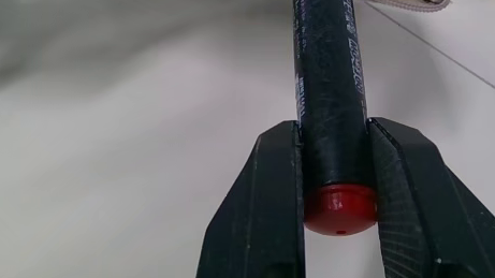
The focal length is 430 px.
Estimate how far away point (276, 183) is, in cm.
7.0
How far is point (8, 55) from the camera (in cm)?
19.3
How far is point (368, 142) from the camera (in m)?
0.095
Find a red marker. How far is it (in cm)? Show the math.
Position in the image: (328, 84)
Edges: (295, 65), (360, 61)
Span in pixels = sqrt((360 - 295)^2 + (65 - 61)^2) = 65 px
Actual span ≈ 1.7 cm
Depth = focal length * actual span / span in pixels = 430 * 1.7 / 65 = 11.2 cm
